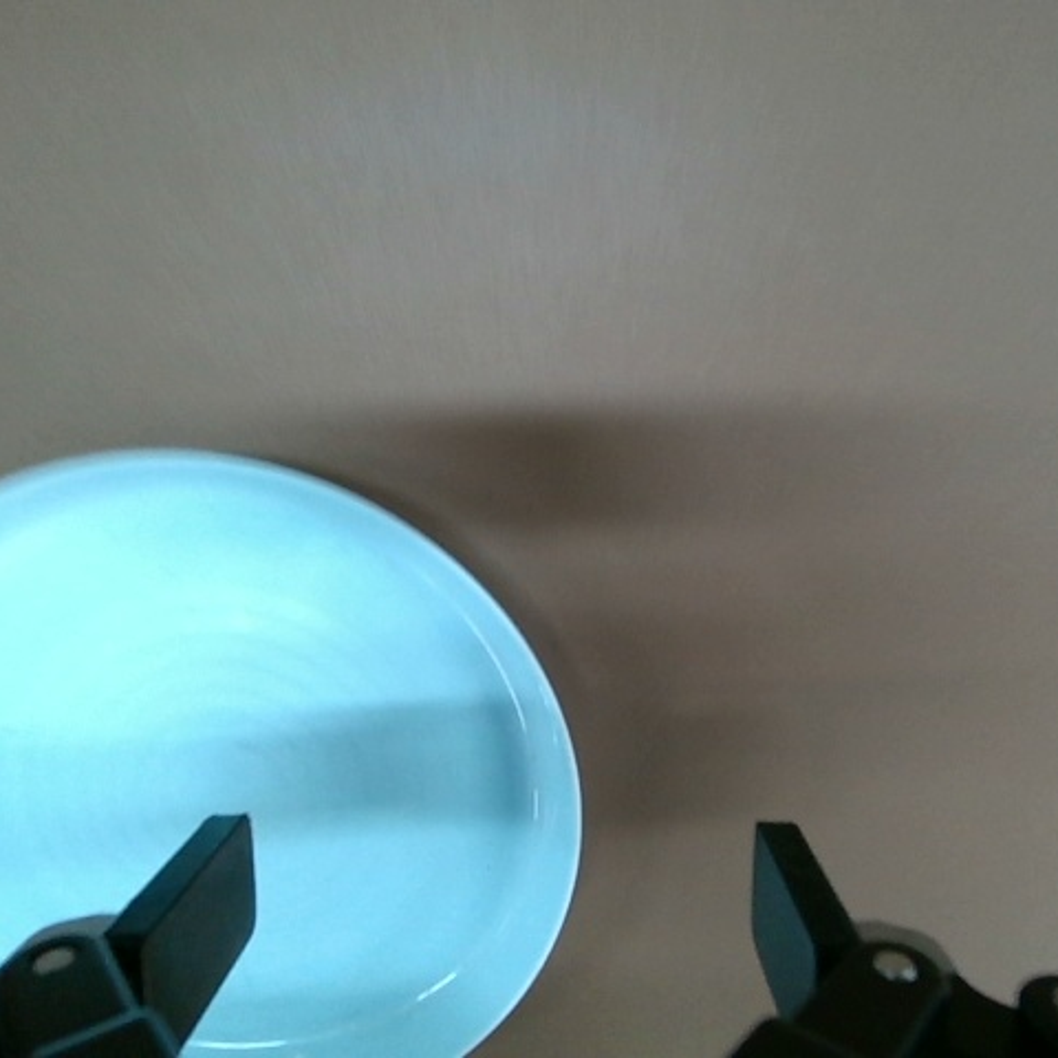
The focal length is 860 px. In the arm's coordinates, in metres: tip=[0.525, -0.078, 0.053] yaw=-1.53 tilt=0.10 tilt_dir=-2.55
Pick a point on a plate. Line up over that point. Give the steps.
Plate: pixel (124, 649)
Spot straight below the gripper: (511, 718)
Gap right in the picture ≈ -0.096 m
Gap up in the picture ≈ 0.021 m
Picture right, in the arm's axes = (cos(yaw), sin(yaw)) = (cos(-1.53), sin(-1.53)) = (0.041, -0.999)
Picture up, in the arm's axes = (-sin(yaw), cos(yaw)) = (0.999, 0.041)
Move = gap right · picture right + gap up · picture up = -0.096 · (0.041, -0.999) + 0.021 · (0.999, 0.041) = (0.017, 0.097) m
New position = tip + move = (0.525, -0.078) + (0.017, 0.097) = (0.542, 0.019) m
Distance to move = √(0.017² + 0.097²) = 0.098 m
Lined up before the move (within 0.02 m)? 0.098 ≥ 0.02, so no
